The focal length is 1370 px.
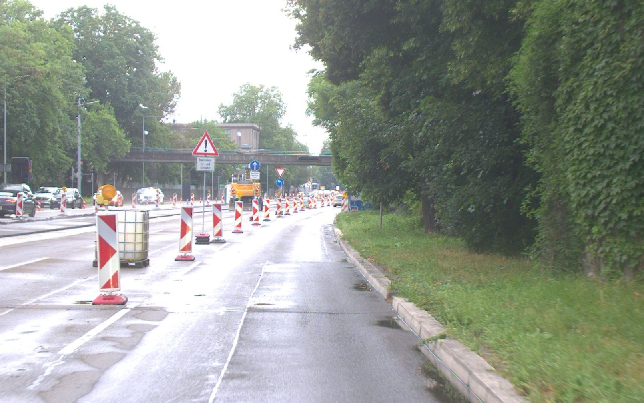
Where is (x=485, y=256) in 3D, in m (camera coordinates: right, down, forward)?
(3.09, 1.04, 25.92)

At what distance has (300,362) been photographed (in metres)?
12.4

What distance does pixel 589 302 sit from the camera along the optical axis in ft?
47.1

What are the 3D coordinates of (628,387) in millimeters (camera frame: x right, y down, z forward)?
(1995, 1203, 8942)

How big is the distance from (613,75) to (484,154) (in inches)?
344

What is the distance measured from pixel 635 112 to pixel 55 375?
9718mm

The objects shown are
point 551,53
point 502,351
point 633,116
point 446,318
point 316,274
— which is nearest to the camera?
point 502,351

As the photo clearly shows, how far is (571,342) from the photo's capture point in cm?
1161

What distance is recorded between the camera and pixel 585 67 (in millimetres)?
19370

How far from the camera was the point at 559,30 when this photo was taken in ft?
64.7

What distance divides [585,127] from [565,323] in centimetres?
698

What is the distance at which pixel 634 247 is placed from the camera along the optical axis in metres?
18.5

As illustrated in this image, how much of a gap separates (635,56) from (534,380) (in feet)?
32.0

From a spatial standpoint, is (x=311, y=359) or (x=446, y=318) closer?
(x=311, y=359)

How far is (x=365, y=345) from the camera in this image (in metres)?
13.7

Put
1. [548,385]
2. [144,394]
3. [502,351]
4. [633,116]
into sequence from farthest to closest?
[633,116], [502,351], [144,394], [548,385]

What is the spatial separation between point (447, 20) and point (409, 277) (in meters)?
7.56

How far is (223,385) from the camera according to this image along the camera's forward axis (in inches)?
423

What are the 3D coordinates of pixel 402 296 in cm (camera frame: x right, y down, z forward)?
(117, 137, 1995)

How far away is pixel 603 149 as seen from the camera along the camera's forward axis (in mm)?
18561

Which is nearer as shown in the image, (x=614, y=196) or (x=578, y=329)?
(x=578, y=329)

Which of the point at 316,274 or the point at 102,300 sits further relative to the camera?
the point at 316,274

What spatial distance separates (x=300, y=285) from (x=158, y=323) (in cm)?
628
